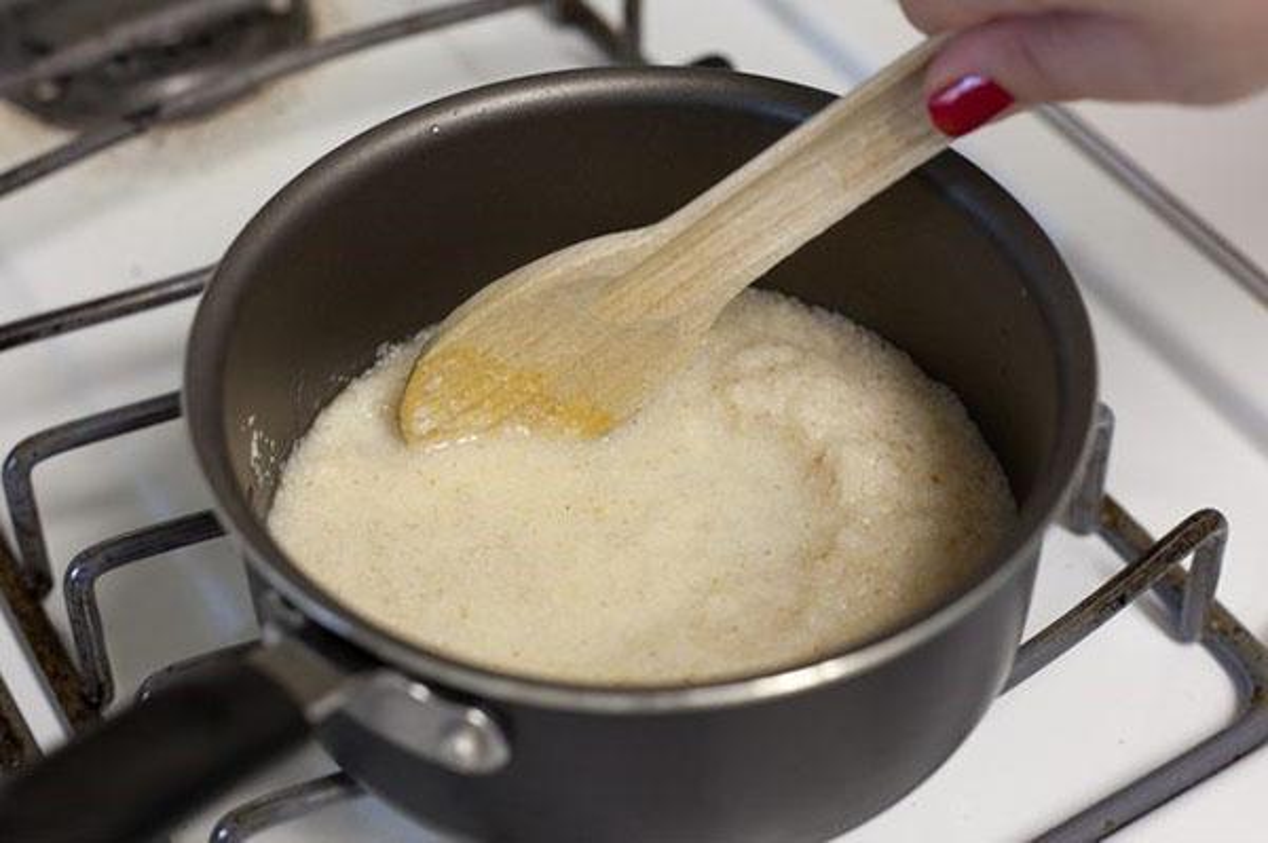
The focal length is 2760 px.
> Give me the range from the camera to the wooden spoon.
Options: 28.5 cm | 58.7 cm
58.7 cm
